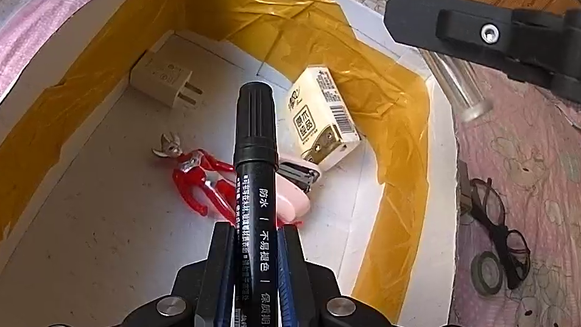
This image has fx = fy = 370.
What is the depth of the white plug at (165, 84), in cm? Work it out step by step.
Real size ≈ 3.5 cm
Endpoints: (157, 101), (176, 63)
Apparent size = √((176 − 157)² + (101 − 63)²) = 42 px
Depth = focal length × real size ÷ apparent size = 370 × 3.5 ÷ 42 = 30.8 cm
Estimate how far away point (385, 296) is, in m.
0.201
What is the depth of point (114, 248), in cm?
22.8
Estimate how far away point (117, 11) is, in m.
0.211
